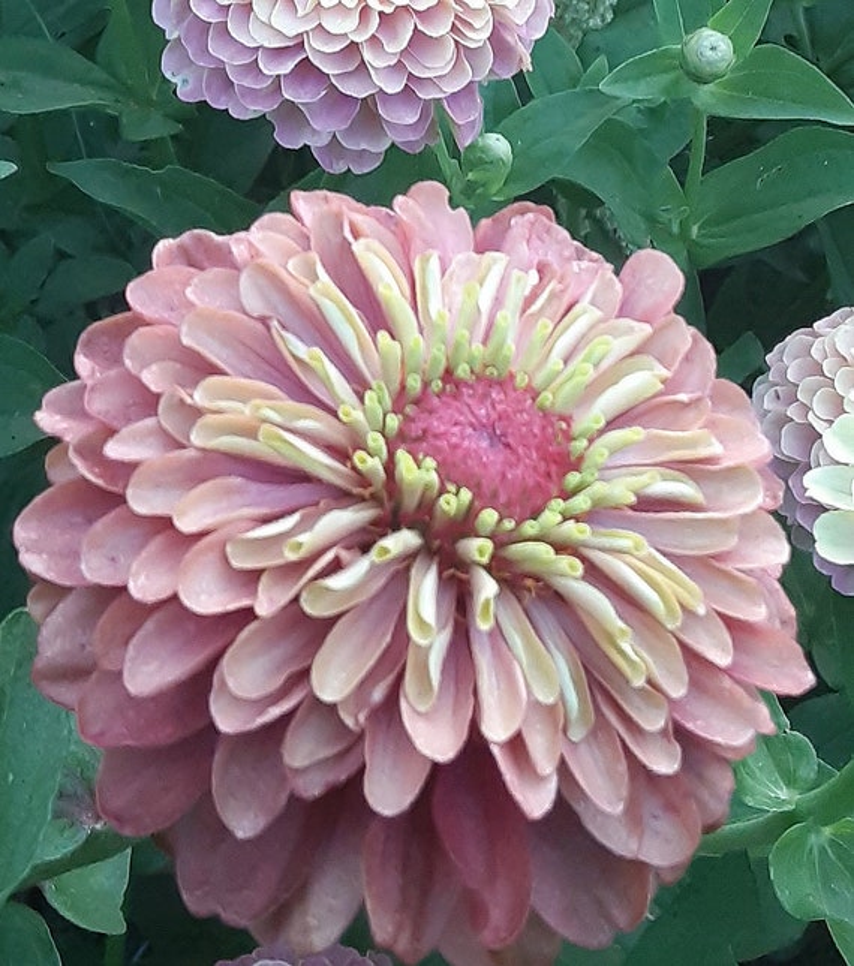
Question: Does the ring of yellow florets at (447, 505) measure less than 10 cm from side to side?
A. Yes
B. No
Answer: A

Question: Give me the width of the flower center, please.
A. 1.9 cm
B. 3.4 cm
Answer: A

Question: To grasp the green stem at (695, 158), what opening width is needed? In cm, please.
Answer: 0.3 cm

